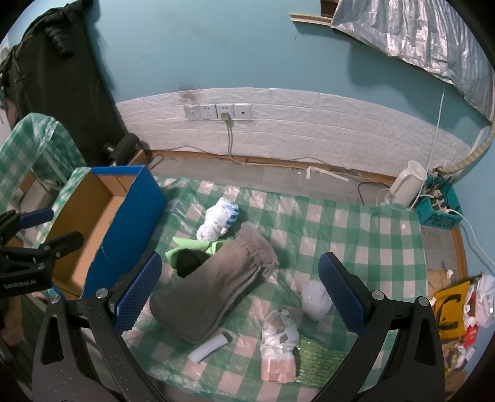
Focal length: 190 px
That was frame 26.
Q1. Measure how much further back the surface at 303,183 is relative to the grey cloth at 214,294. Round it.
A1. The depth of the surface at 303,183 exceeds that of the grey cloth at 214,294 by 0.65 m.

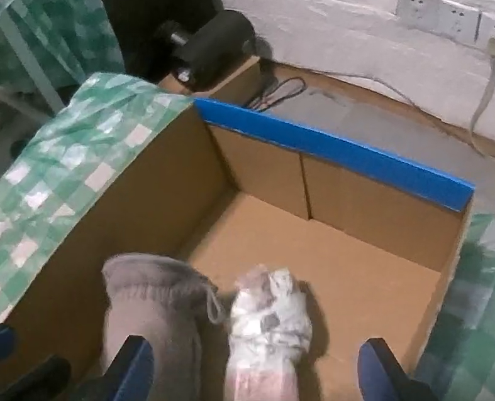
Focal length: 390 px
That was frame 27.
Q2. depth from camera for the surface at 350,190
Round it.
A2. The surface at 350,190 has a depth from the camera of 0.27 m.

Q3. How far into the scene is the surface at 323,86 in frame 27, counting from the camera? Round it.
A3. Looking through the camera, the surface at 323,86 in frame 27 is about 0.98 m away.

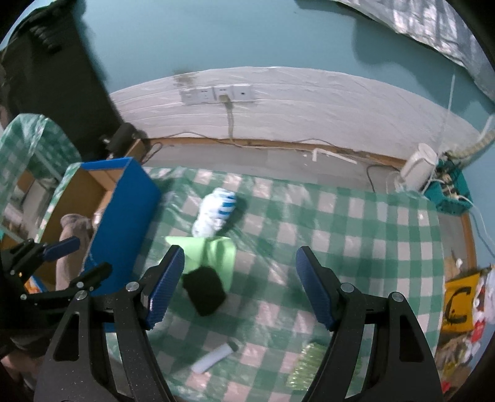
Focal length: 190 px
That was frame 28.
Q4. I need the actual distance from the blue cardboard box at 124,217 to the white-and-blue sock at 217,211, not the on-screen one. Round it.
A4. The straight-line distance between the blue cardboard box at 124,217 and the white-and-blue sock at 217,211 is 0.16 m.

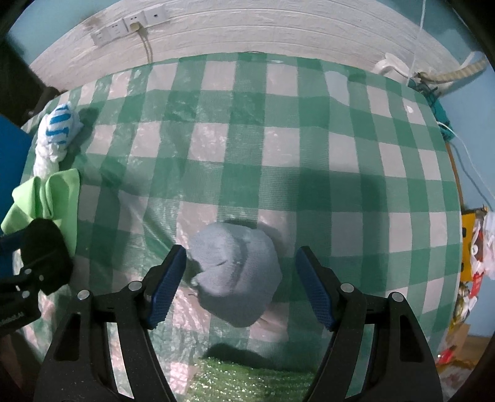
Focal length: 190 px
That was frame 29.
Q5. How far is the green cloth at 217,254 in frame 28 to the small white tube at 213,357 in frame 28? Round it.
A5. The direct distance between the green cloth at 217,254 in frame 28 and the small white tube at 213,357 in frame 28 works out to 0.16 m.

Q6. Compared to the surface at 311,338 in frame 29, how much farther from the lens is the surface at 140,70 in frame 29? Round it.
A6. The difference in camera distance, the surface at 140,70 in frame 29 minus the surface at 311,338 in frame 29, is 0.04 m.

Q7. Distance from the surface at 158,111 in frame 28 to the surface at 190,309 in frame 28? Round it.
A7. The actual distance between the surface at 190,309 in frame 28 and the surface at 158,111 in frame 28 is close to 0.96 m.

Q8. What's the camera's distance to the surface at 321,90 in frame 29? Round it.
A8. The distance between the lens and the surface at 321,90 in frame 29 is 0.15 m.

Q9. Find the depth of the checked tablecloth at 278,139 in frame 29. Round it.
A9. The z-distance from the camera to the checked tablecloth at 278,139 in frame 29 is 0.15 m.

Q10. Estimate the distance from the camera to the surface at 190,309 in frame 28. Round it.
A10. Seen from the camera, the surface at 190,309 in frame 28 lies at a depth of 0.25 m.

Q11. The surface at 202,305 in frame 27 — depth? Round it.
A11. As far as I can tell, the surface at 202,305 in frame 27 is 0.27 m from the camera.

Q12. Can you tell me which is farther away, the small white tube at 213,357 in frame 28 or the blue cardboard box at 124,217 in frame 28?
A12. Of the two, the small white tube at 213,357 in frame 28 and the blue cardboard box at 124,217 in frame 28, the farther is the blue cardboard box.

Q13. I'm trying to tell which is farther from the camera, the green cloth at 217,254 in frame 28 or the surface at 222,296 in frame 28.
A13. From the camera's viewpoint, the farther of the green cloth at 217,254 in frame 28 and the surface at 222,296 in frame 28 is the green cloth at 217,254 in frame 28.

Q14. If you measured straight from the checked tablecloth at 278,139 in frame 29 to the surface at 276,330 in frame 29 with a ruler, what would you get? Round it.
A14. Going straight from the checked tablecloth at 278,139 in frame 29 to the surface at 276,330 in frame 29 covers 0.15 m.

